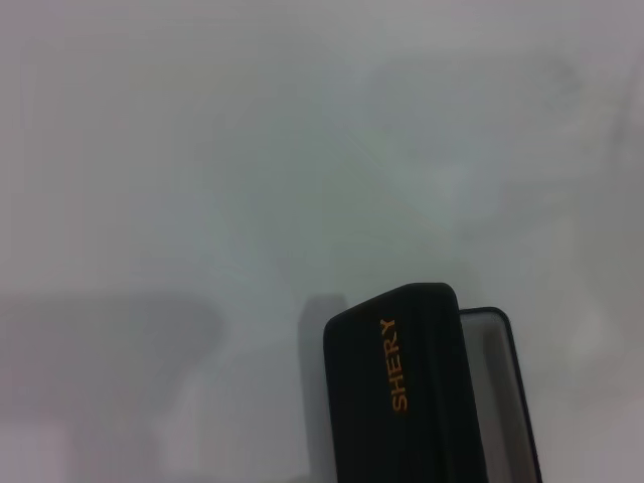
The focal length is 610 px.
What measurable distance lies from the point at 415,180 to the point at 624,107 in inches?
4.60

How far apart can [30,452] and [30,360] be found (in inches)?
1.42

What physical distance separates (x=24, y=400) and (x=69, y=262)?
0.059 meters

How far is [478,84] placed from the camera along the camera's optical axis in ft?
1.015

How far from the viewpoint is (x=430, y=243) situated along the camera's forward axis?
28.2cm

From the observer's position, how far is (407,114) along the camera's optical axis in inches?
11.86

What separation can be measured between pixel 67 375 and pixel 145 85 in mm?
139

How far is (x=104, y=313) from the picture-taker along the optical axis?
26.2cm

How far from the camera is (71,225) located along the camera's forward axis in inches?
10.71

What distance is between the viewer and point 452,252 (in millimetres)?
282

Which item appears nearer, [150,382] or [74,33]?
[150,382]

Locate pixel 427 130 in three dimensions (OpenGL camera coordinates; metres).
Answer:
(0.055, 0.056, -0.300)

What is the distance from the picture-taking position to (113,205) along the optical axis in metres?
0.276

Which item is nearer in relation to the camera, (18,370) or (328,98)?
(18,370)

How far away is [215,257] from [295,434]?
0.273ft

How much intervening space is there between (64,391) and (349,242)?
0.135 metres

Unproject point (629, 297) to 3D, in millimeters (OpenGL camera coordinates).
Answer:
(143, -24, -281)

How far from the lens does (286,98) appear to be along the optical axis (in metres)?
0.299

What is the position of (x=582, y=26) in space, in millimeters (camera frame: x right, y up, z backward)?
(140, 114, -325)

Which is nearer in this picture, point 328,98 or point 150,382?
point 150,382

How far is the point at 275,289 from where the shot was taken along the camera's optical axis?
0.885 feet
